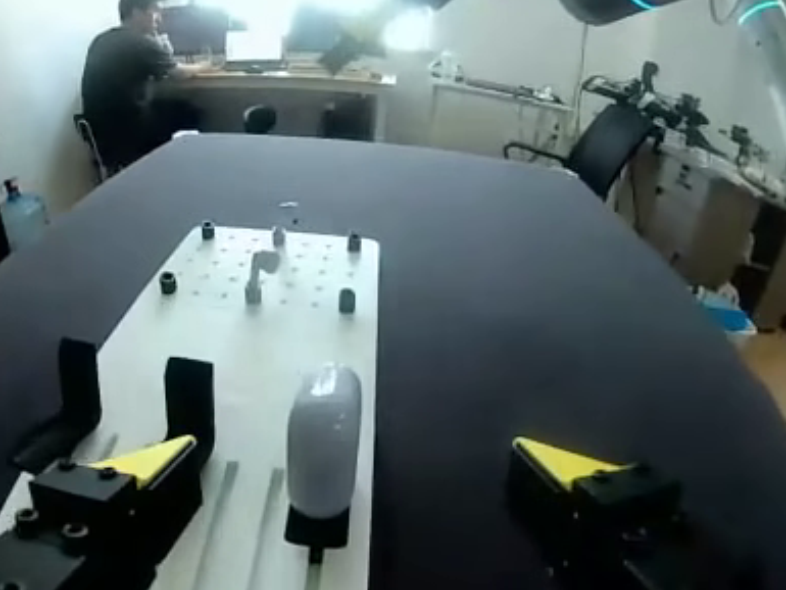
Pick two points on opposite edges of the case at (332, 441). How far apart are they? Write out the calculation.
Physical size ~ 2.1 cm
Edges: (289, 439), (358, 443)
Size in the image = sqrt((358 - 289)**2 + (443 - 439)**2) = 69 px
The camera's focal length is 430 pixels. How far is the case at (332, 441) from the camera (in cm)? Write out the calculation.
Distance from the camera = focal length * physical size / size in the image = 430 * 2.1 / 69 = 13.1 cm
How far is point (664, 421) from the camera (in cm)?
19.9
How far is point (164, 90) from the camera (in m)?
1.76
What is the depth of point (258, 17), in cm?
230.6
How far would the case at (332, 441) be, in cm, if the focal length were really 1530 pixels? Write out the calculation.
Distance from the camera = focal length * physical size / size in the image = 1530 * 2.1 / 69 = 46.6 cm
